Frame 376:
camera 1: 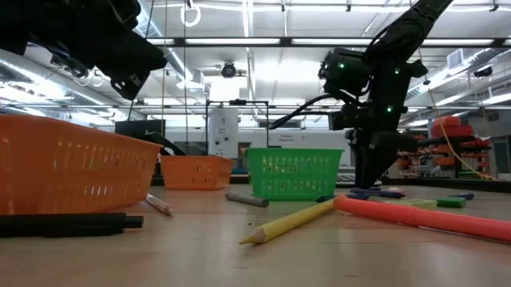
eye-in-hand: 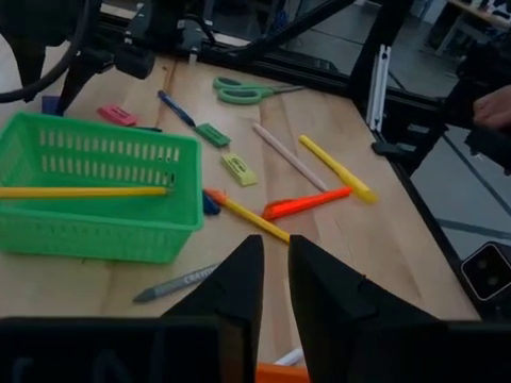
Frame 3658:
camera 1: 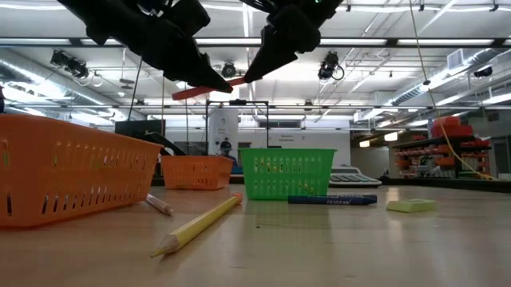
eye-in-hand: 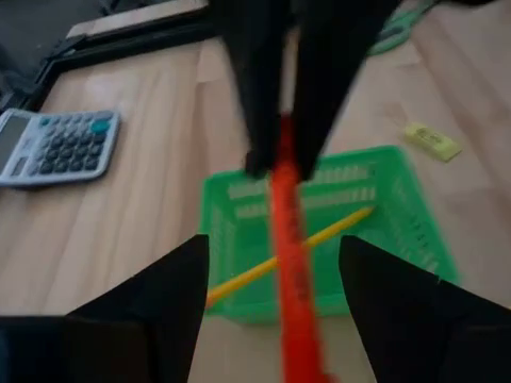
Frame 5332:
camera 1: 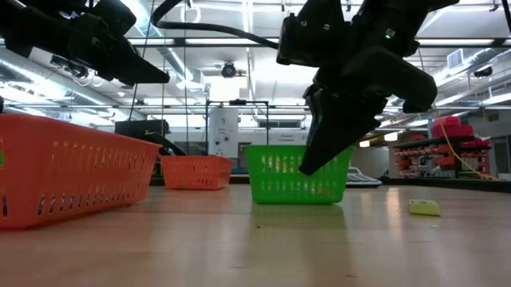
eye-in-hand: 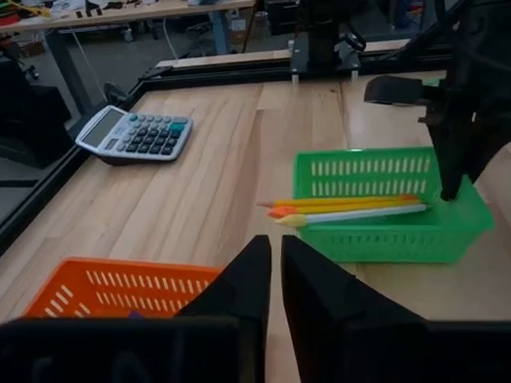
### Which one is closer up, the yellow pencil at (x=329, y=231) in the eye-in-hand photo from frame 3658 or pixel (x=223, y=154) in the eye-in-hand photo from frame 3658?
the yellow pencil at (x=329, y=231) in the eye-in-hand photo from frame 3658

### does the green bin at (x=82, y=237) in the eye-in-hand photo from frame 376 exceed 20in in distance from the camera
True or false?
false

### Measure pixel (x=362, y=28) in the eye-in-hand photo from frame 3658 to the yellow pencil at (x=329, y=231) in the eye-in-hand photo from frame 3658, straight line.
7.2in

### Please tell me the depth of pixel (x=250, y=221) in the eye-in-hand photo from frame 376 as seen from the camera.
13.0in

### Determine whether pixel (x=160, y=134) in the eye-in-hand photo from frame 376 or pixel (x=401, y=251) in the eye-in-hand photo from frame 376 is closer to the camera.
pixel (x=160, y=134) in the eye-in-hand photo from frame 376

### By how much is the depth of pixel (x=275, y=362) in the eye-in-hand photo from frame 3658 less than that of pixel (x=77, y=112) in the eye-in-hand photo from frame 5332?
98.3in

